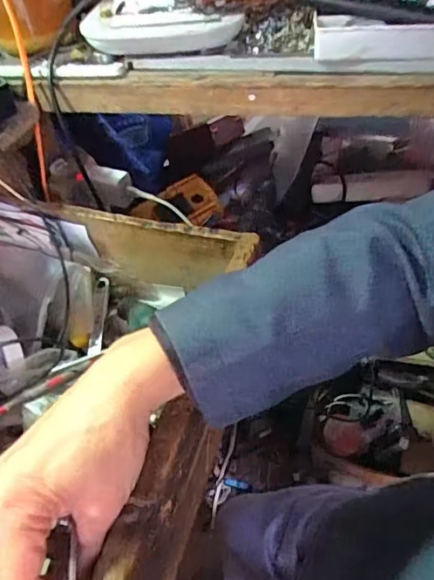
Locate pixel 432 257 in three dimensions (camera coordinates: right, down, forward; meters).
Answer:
(0.136, -0.020, 0.324)

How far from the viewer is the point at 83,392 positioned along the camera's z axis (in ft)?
1.00

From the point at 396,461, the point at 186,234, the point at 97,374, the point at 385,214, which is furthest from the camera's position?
the point at 396,461

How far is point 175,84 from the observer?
506 mm

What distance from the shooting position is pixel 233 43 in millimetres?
510

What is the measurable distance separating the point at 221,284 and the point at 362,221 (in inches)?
4.19

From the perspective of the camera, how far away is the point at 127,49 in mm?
508

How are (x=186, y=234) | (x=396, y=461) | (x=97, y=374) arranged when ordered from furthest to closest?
(x=396, y=461) → (x=186, y=234) → (x=97, y=374)

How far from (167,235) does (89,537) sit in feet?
0.94

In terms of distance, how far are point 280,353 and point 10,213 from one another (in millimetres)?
349

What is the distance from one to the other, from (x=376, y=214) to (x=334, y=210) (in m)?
0.51

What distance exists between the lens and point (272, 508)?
1.775 ft

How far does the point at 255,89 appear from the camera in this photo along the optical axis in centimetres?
48.8

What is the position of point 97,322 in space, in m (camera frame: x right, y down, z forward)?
(-0.121, 0.033, 0.519)

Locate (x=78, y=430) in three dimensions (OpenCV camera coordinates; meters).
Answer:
(-0.076, 0.077, 0.283)

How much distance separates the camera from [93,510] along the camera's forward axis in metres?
0.28

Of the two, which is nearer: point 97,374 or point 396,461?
point 97,374

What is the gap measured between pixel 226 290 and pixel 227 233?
15.5cm

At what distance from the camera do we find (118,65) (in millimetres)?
524

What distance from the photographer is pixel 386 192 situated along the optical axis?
0.82m

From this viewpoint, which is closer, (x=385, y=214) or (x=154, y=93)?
(x=385, y=214)

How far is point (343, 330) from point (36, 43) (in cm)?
46.6
